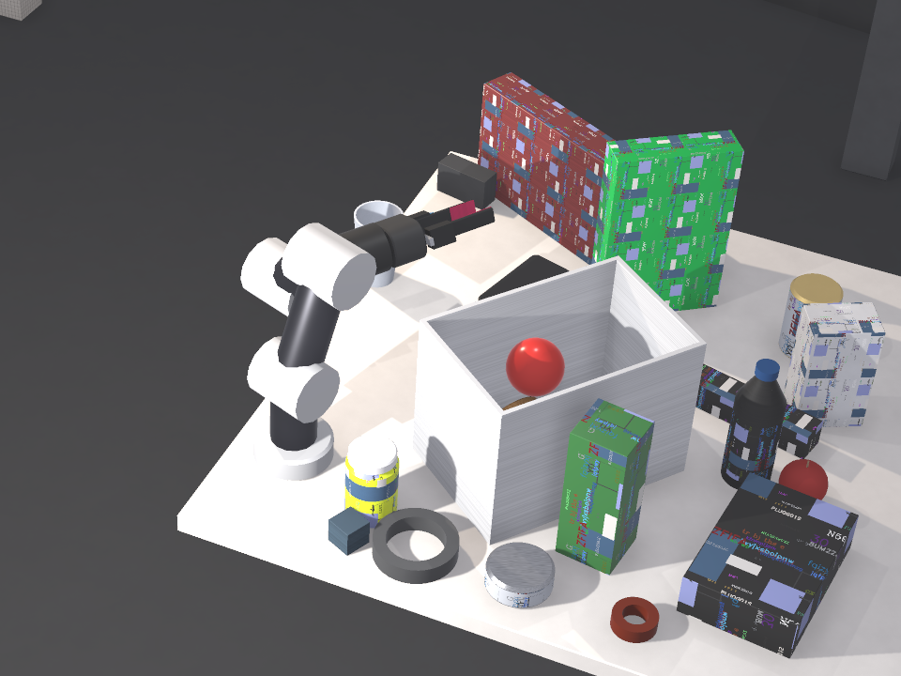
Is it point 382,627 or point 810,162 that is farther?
point 810,162

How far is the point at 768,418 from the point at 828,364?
0.164 meters

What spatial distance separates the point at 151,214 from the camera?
4.282 meters

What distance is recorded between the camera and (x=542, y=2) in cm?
507.5

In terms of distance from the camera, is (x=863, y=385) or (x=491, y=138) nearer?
(x=863, y=385)

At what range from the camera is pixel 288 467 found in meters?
2.509

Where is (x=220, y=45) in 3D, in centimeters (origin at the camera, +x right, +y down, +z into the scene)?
(-57.0, -72.3, 483.0)

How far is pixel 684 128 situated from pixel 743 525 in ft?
7.732

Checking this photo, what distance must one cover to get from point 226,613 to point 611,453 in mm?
1286

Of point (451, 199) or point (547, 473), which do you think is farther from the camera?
point (451, 199)

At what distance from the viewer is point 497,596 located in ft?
7.794

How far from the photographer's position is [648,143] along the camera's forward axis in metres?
2.678

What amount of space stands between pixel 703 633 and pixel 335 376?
55.8 centimetres

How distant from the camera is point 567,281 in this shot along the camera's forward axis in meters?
2.539

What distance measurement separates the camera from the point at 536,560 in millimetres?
2395

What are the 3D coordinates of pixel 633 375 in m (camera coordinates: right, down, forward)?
(0.225, 0.046, 2.402)

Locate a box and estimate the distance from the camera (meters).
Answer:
(670, 212), 2.716 meters

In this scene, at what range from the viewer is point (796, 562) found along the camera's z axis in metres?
2.380
